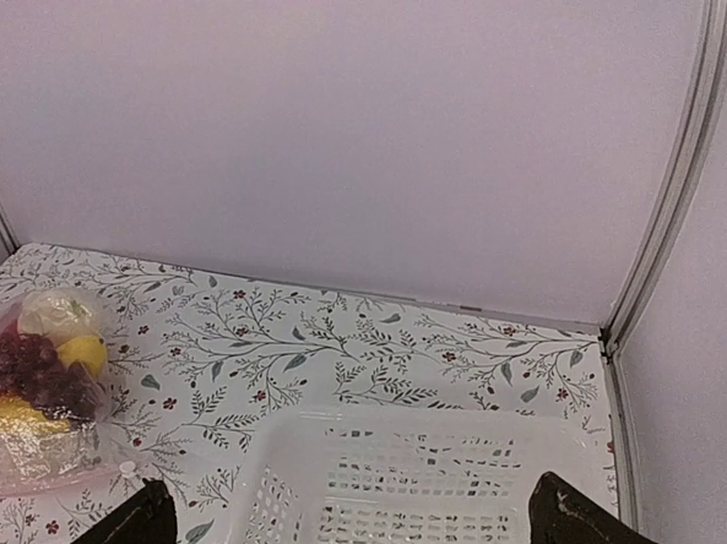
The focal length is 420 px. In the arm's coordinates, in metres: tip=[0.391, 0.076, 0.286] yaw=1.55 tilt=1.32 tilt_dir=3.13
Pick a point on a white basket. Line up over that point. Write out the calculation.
White basket: at (362, 496)
Spot straight below the gripper: below the picture
Offset right in the picture ≈ 0.002 m
Offset up in the picture ≈ 0.108 m
Picture right, in the arm's axes = (cos(yaw), sin(yaw)) = (cos(1.55), sin(1.55)) = (0.021, 1.000)
Picture up, in the arm's axes = (-sin(yaw), cos(yaw)) = (-1.000, 0.021)
Move = offset right × picture right + offset up × picture up = 0.002 × (0.021, 1.000) + 0.108 × (-1.000, 0.021) = (-0.108, 0.004) m
Target = tip + move = (0.391, 0.076) + (-0.108, 0.004) = (0.283, 0.080) m
Length of the move = √((-0.108)² + 0.004²) = 0.108 m
Lined up to begin with (within 0.02 m)? 0.108 ≥ 0.02, so no
